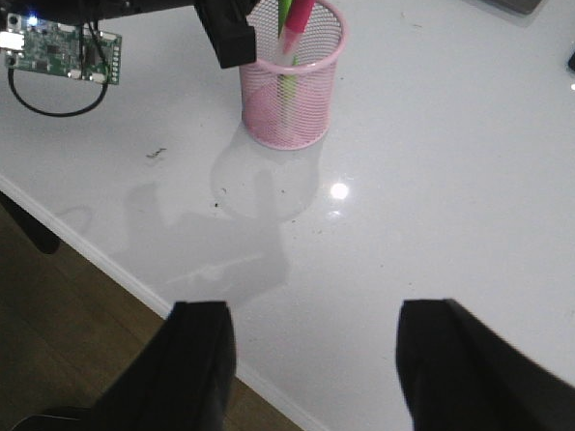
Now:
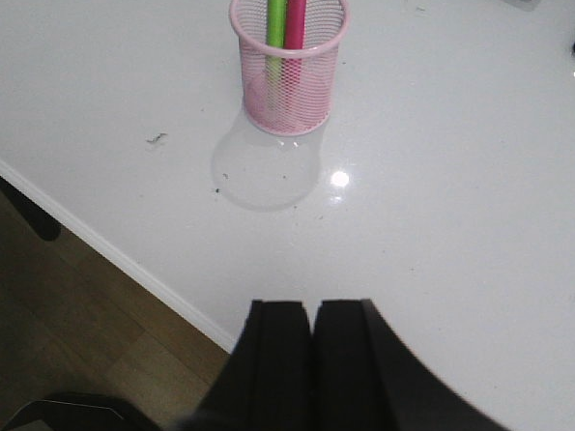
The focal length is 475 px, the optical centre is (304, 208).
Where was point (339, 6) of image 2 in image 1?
[337, 23]
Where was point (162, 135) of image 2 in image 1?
[162, 150]
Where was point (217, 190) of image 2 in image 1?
[216, 205]
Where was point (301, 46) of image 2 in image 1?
[298, 63]
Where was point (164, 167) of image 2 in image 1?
[163, 181]
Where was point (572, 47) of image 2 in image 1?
[568, 63]
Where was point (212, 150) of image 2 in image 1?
[211, 164]
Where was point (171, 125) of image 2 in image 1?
[171, 139]
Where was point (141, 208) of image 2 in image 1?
[140, 222]
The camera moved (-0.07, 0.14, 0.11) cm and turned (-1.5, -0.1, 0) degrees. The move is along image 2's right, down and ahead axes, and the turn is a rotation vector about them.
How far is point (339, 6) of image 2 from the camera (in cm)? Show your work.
In image 1: (337, 23)
Lens distortion: small
Corrected for the turn = (337, 23) rotated by (1.5, 0.1, 0) degrees = (338, 9)
Disparity in y = 9 - 6 = 3 px, too small to triangulate
Depth ≈ 36.4 cm
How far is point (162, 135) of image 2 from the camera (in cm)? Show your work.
In image 1: (162, 150)
Lens distortion: small
Corrected for the turn = (162, 150) rotated by (1.5, 0.1, 0) degrees = (162, 137)
Disparity in y = 137 - 135 = 2 px, too small to triangulate
Depth ≈ 41.5 cm
